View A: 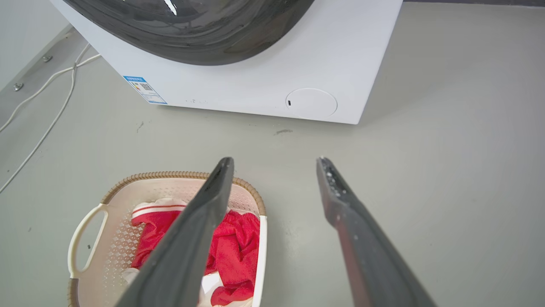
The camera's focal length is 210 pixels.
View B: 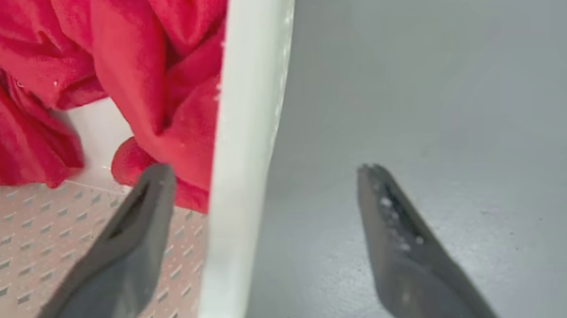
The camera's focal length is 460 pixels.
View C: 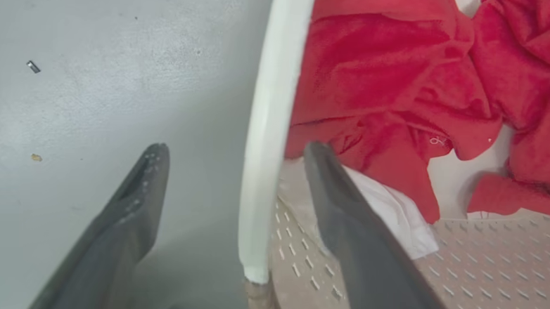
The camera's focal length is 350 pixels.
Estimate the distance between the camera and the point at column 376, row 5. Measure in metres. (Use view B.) Around 0.249m
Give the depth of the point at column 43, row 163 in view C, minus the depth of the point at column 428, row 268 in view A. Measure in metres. -0.076m
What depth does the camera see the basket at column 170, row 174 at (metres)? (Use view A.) Around 0.368m
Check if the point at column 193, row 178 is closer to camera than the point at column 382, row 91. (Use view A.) Yes
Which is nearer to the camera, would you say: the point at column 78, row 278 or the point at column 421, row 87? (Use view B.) The point at column 78, row 278
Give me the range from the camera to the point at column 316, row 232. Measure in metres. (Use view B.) Around 0.299m
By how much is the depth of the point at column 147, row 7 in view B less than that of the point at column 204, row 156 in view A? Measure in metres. 0.375m
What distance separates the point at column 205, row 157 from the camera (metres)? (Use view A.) Around 0.569m
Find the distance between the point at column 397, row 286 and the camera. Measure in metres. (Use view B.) Around 0.085m
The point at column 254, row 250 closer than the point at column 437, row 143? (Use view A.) Yes
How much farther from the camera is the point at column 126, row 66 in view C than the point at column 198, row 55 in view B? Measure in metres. 0.077m
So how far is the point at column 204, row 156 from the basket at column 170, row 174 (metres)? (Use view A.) Around 0.204m
